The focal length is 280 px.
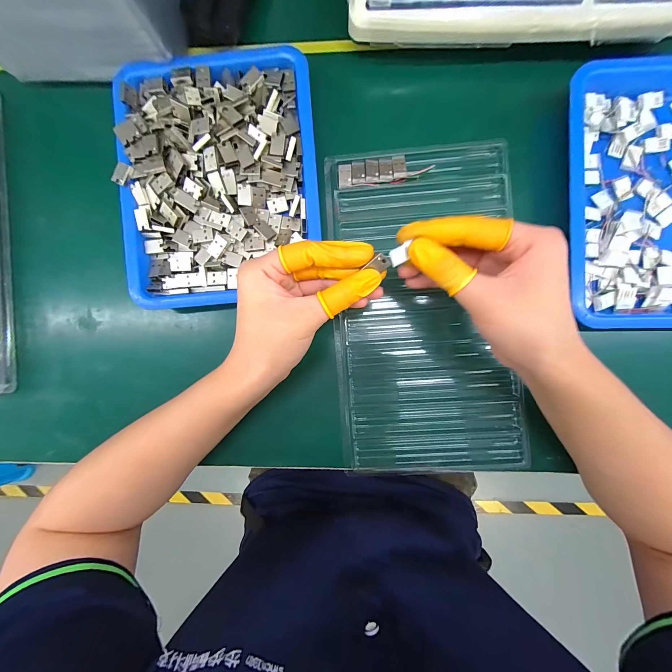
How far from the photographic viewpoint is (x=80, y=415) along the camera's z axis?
28.0 centimetres

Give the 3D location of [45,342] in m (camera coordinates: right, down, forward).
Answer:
(-0.296, 0.006, 0.287)

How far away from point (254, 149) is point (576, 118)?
26.7 centimetres

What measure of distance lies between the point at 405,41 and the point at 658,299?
304mm

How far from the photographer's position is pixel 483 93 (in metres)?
0.272

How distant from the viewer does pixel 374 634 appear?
19.9cm

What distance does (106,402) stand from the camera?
0.280 m

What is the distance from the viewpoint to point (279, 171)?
247mm

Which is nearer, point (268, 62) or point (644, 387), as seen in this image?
point (268, 62)

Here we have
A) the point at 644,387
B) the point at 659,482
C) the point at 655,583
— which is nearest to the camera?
the point at 659,482

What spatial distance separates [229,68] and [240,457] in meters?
0.351

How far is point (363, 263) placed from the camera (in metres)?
0.186

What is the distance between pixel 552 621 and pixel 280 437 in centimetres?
109.6

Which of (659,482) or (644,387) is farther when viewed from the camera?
(644,387)

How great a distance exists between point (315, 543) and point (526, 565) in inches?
39.94

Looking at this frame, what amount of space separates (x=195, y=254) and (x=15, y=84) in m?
0.264

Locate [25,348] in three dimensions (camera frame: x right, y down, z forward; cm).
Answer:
(-31.5, 1.3, 28.7)

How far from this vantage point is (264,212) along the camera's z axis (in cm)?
26.0

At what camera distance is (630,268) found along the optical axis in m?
0.240

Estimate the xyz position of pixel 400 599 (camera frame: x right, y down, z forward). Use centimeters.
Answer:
(5.1, 20.9, 22.5)

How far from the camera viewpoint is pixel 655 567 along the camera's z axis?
0.219 m

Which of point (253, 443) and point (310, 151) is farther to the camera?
point (253, 443)

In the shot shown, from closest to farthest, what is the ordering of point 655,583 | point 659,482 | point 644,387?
1. point 659,482
2. point 655,583
3. point 644,387
